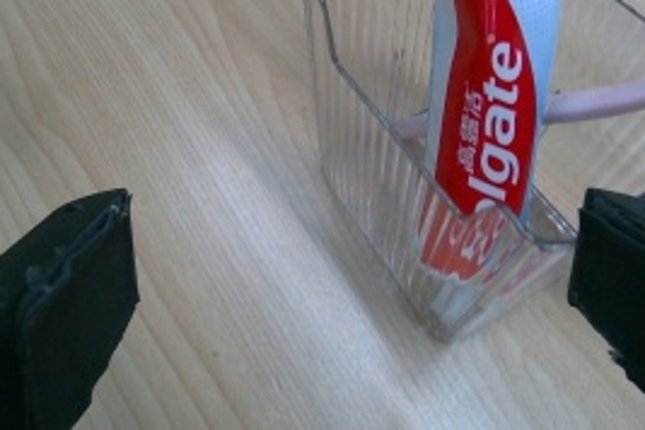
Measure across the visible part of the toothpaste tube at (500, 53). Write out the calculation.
True span ≈ 3.5 cm
Endpoints: (436, 50), (552, 57)
Span in pixels = √((552 - 436)² + (57 - 50)²) = 116 px
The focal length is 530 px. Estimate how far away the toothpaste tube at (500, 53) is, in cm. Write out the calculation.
Depth = focal length · true span / span in pixels = 530 · 3.5 / 116 = 16.0 cm
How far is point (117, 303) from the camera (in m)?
0.086
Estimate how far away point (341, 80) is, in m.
0.161
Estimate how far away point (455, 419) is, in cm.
18.9
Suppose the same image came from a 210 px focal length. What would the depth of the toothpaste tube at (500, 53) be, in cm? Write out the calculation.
Depth = focal length · true span / span in pixels = 210 · 3.5 / 116 = 6.3 cm
